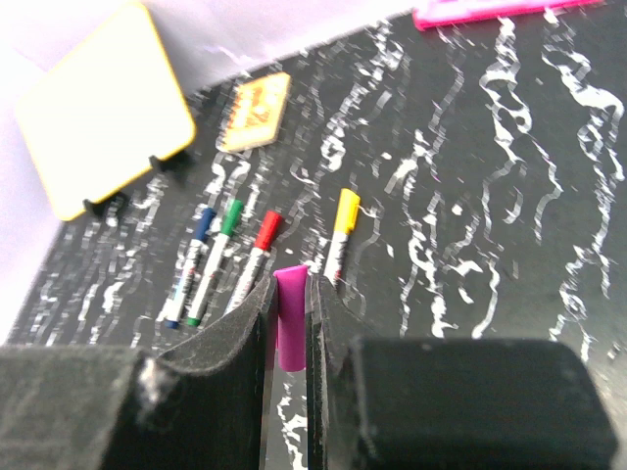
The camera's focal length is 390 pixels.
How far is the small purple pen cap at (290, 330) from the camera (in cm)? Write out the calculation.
Real size ≈ 4.0 cm
Opposite edges: (290, 267), (290, 371)
Size in pixels = 371 − 267 = 104 px
Distance from the camera = focal length × real size / size in pixels = 390 × 4.0 / 104 = 15.0 cm
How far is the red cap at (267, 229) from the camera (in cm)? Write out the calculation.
Real size ≈ 3.9 cm
Opposite edges: (259, 248), (276, 212)
Size in pixels = √((276 − 259)² + (248 − 212)²) = 40 px
Distance from the camera = focal length × real size / size in pixels = 390 × 3.9 / 40 = 38.0 cm
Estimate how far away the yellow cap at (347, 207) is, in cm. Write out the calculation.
Real size ≈ 3.8 cm
Opposite edges: (343, 232), (351, 191)
Size in pixels = √((351 − 343)² + (232 − 191)²) = 42 px
Distance from the camera = focal length × real size / size in pixels = 390 × 3.8 / 42 = 35.3 cm
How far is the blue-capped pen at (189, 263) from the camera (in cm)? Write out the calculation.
Real size ≈ 13.8 cm
Opposite edges: (168, 326), (208, 208)
Size in pixels = √((208 − 168)² + (326 − 208)²) = 125 px
Distance from the camera = focal length × real size / size in pixels = 390 × 13.8 / 125 = 43.1 cm
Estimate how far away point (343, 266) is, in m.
0.33
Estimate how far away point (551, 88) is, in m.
0.29
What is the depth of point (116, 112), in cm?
55.2
